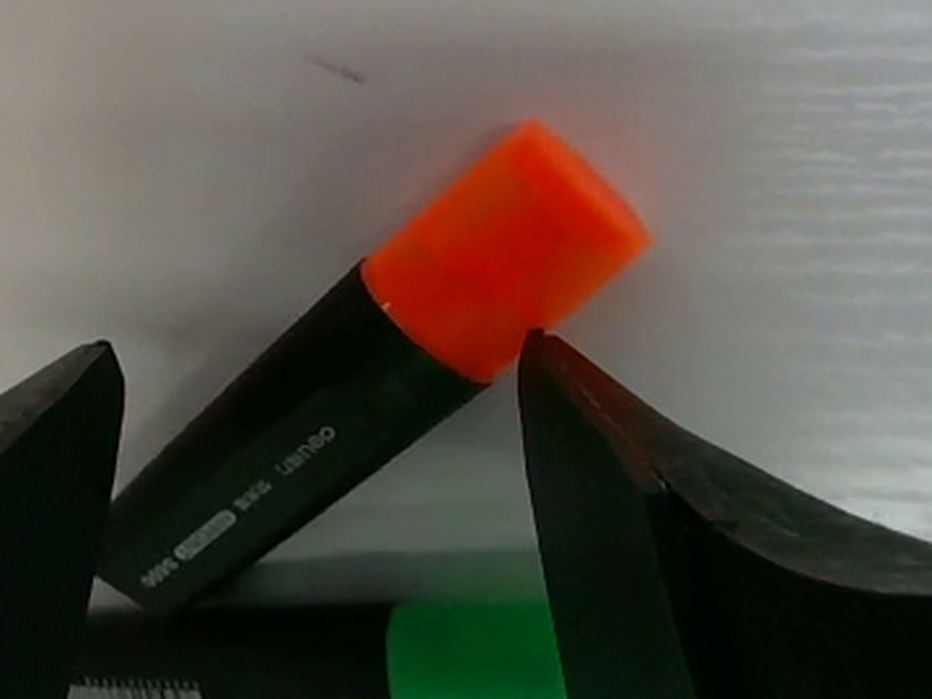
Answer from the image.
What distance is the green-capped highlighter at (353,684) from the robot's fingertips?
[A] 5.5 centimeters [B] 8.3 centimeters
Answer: [A]
